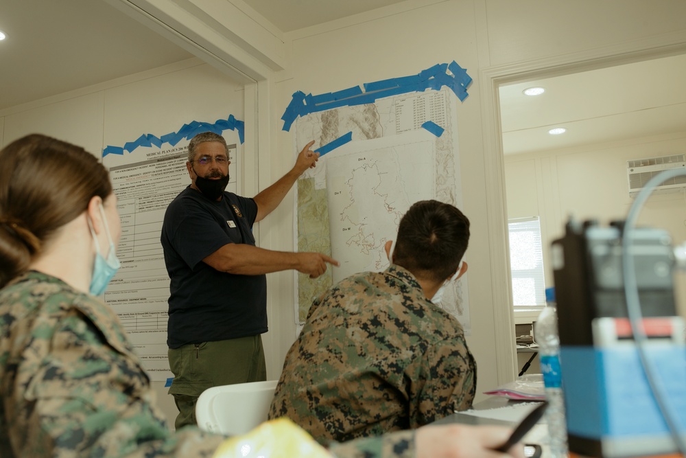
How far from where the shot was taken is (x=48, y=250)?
810mm

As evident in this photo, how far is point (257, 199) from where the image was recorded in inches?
107

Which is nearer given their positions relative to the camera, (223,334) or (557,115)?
(223,334)

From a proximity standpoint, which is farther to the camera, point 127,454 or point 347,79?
point 347,79

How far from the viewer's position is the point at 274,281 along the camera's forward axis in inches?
111

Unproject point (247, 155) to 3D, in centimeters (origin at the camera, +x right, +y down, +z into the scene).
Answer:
(-50, -38, 290)

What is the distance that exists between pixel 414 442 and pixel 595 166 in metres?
5.38

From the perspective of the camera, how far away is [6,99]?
3557mm

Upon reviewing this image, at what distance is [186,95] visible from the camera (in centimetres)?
315

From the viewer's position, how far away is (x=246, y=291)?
236 centimetres

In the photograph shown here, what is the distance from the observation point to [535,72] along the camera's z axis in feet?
7.88

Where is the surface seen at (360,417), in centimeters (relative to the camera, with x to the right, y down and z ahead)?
(4, 41, 121)

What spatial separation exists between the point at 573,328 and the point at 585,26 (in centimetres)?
223

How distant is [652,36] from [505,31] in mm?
582

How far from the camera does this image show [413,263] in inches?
57.1

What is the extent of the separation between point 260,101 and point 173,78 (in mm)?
648

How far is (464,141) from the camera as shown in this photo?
2.48m

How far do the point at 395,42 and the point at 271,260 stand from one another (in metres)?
1.23

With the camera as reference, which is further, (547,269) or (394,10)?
(394,10)

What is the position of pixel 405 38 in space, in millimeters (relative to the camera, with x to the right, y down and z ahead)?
(298, -915, 2670)

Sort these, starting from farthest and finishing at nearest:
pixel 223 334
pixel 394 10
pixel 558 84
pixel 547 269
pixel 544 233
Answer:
pixel 544 233
pixel 558 84
pixel 394 10
pixel 223 334
pixel 547 269

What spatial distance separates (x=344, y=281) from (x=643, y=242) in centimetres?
97

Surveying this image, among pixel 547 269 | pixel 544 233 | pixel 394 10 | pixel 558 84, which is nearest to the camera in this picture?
pixel 547 269
